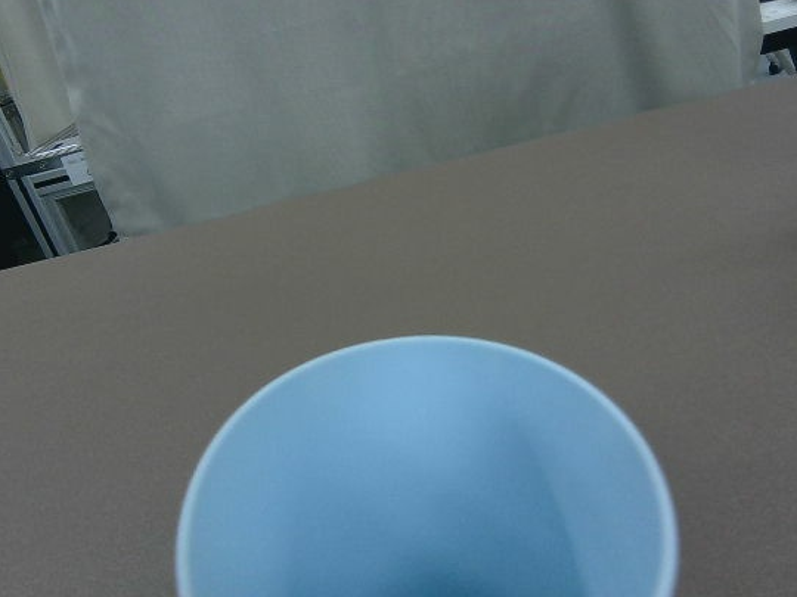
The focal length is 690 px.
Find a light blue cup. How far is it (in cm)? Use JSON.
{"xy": [413, 465], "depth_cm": 15.8}
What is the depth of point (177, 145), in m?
1.091
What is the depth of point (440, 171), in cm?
49.0
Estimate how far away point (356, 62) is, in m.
1.046
